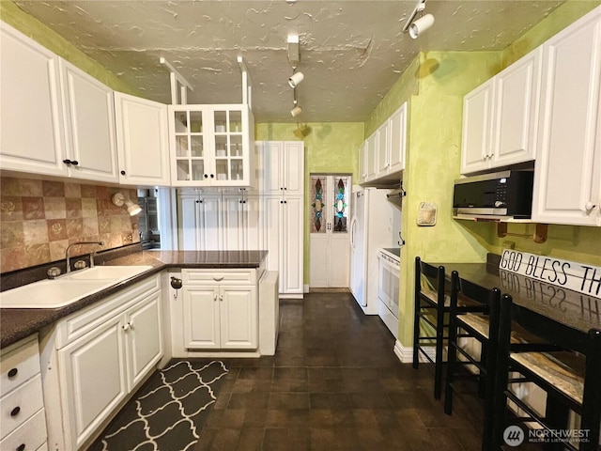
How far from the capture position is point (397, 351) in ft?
7.80

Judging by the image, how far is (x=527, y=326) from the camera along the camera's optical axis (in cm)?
118

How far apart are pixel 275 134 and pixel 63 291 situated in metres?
3.13

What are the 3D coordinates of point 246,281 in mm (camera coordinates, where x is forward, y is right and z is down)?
(2246, -484, 500)

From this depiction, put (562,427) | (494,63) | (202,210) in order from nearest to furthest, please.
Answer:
(562,427) < (494,63) < (202,210)

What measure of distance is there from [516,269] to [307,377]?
5.96ft

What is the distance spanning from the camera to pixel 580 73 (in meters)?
1.23

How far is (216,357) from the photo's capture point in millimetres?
2365

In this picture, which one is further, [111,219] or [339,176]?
[339,176]

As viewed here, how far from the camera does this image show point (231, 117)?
2.43 m

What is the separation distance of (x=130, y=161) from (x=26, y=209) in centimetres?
77

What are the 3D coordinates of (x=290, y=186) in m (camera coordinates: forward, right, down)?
(3.69, -0.14, -0.57)

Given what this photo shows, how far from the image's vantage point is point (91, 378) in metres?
1.42

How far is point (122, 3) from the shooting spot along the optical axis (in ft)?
5.12

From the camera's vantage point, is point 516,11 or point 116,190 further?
point 116,190

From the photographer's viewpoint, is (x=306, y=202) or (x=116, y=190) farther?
(x=306, y=202)

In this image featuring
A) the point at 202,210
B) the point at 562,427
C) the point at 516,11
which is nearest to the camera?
the point at 562,427

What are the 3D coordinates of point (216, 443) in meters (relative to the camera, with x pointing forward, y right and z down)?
(1.51, -0.51, 1.32)

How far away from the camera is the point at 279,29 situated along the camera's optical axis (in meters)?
1.78

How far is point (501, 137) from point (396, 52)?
1.05 m

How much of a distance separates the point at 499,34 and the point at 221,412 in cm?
338

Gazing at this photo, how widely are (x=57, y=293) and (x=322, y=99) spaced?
118 inches

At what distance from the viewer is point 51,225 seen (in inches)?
69.7
